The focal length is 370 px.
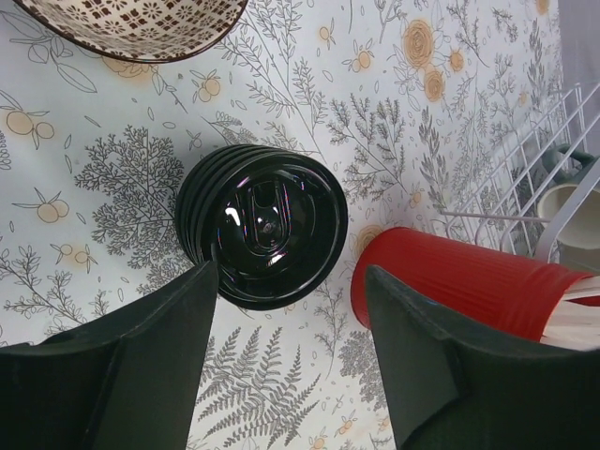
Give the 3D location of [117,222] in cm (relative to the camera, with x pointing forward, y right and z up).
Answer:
(21.9, -10.5, 0.3)

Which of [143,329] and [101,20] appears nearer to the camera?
[143,329]

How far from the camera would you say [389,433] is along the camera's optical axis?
41.3cm

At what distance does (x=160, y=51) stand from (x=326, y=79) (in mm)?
144

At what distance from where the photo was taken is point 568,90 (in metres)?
0.468

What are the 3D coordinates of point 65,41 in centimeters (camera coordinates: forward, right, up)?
(18.8, -11.8, 9.7)

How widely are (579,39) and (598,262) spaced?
27.6 centimetres

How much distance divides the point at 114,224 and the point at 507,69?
421 millimetres

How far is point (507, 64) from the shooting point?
1.298 feet

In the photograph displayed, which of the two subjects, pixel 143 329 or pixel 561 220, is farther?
pixel 561 220

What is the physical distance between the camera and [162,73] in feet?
0.708

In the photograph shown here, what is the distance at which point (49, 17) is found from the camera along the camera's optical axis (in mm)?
139

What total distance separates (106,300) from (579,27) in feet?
1.938

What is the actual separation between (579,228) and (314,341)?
0.345 metres

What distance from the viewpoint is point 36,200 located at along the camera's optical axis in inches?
7.68

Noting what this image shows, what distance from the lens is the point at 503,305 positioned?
22.7 centimetres

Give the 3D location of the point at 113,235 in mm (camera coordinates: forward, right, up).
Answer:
(219, -107, -4)

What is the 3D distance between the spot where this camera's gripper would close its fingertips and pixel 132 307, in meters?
0.067

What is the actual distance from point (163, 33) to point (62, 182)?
97 mm

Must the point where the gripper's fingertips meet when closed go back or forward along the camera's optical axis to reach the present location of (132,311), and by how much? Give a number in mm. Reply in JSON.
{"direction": "back", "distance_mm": 56}

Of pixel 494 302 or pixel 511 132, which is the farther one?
pixel 511 132

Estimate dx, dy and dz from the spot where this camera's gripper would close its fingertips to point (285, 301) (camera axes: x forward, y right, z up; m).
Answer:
(0.065, -0.003, -0.025)

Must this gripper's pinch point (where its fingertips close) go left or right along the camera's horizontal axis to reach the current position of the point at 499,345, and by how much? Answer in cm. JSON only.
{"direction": "right", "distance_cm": 4.1}

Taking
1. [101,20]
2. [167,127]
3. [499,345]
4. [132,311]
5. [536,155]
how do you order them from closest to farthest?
[499,345]
[132,311]
[101,20]
[167,127]
[536,155]

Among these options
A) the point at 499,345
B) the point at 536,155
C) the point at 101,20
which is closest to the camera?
the point at 499,345

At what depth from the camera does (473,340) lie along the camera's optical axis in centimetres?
7.4

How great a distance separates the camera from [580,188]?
0.300 m
